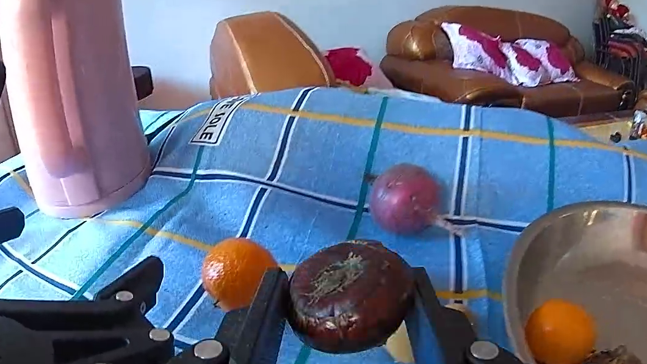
Looking at the picture, what's the actual width of the dark fruit? A rough figure will do.
4 centimetres

Report the depth value at the steel bowl. A rough figure will do.
22 centimetres

Of the dark fruit and the blue plaid bench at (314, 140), which lies nearer to the camera?
The dark fruit

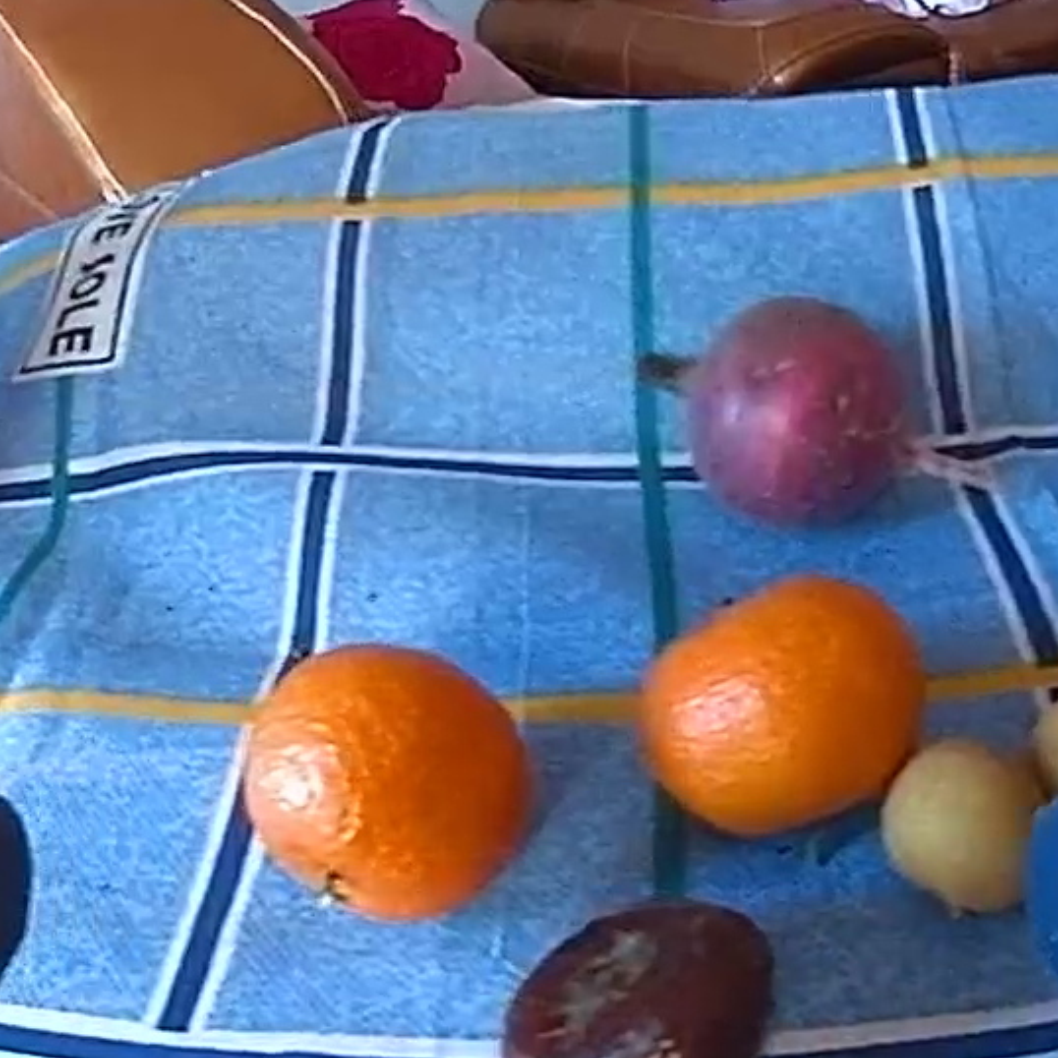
Looking at the picture, what's the actual width of the purple passion fruit at (797, 411)? A rough figure will do.
5 centimetres

Report the depth value at the purple passion fruit at (797, 411). A rough figure will do.
25 centimetres

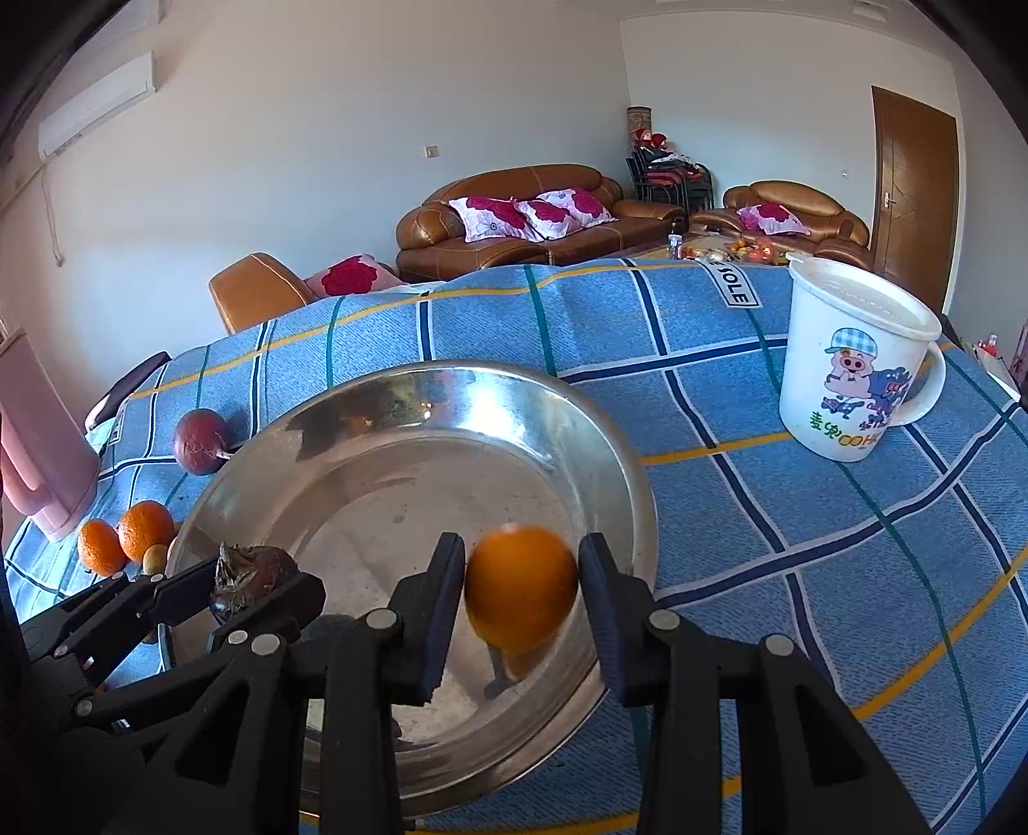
Looking at the picture, what's the actual width of the orange? A rough figure will do.
3 centimetres

Report the depth value at the orange. A rough figure will do.
10 centimetres

